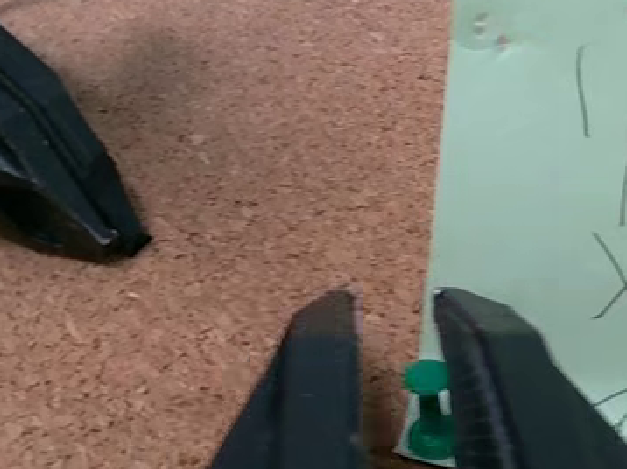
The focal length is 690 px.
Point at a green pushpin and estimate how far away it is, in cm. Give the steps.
Pixel: (426, 377)
Edge pixels: (425, 360), (433, 460)
Size in pixels = sqrt((433 - 425)^2 + (460 - 360)^2) = 100 px
True size: about 1.4 cm
Distance = focal length * true size / size in pixels = 690 * 1.4 / 100 = 9.7 cm
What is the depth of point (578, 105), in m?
0.101
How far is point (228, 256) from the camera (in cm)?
13.2
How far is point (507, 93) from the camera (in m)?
0.104
